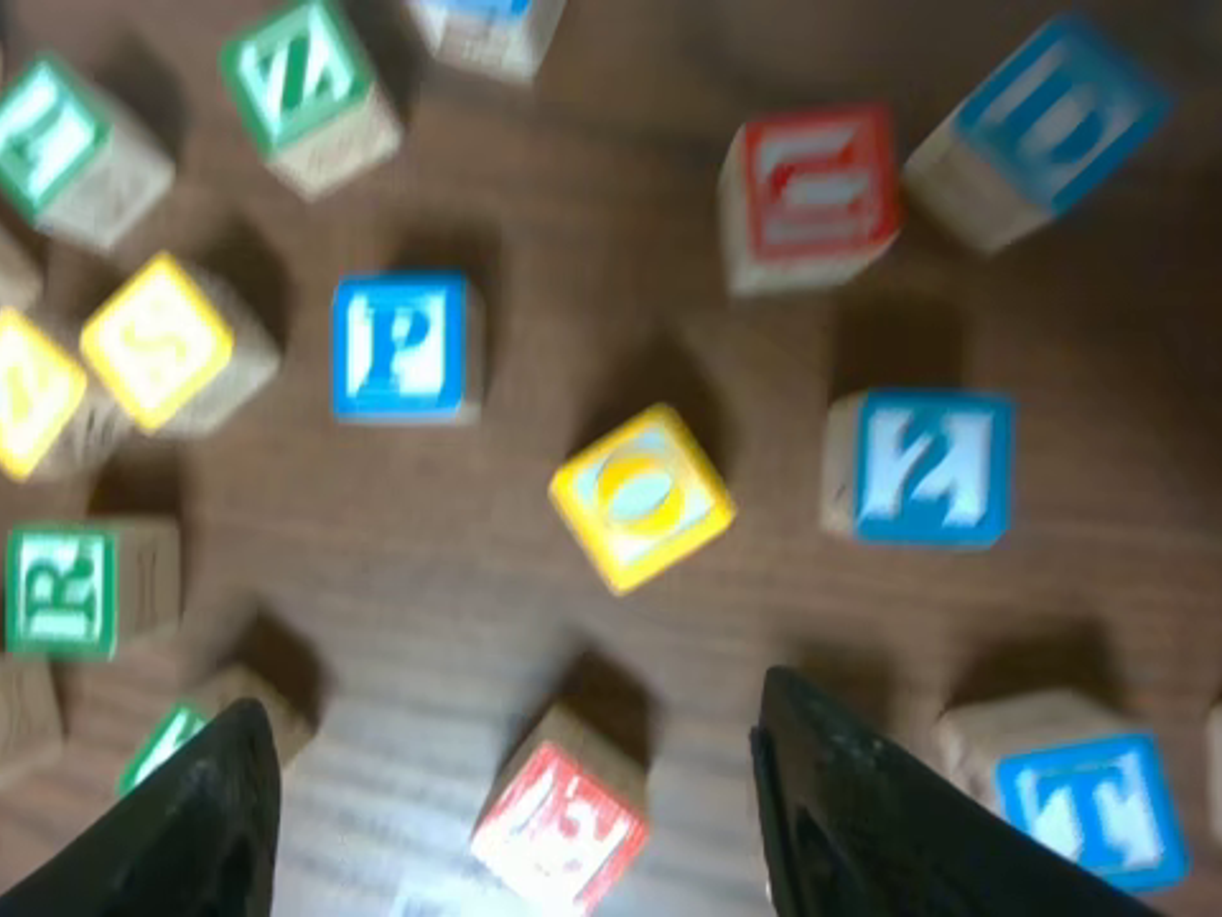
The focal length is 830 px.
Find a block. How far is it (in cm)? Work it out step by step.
Location: (1057, 115)
Edges: (980, 85), (1086, 192)
Span in the image = √((1086 - 980)² + (192 - 85)²) = 151 px
Physical span ≈ 3.0 cm
Depth = focal length × physical span / span in the image = 830 × 3.0 / 151 = 16.5 cm
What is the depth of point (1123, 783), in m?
0.164
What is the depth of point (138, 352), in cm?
19.6
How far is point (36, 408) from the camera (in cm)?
20.0
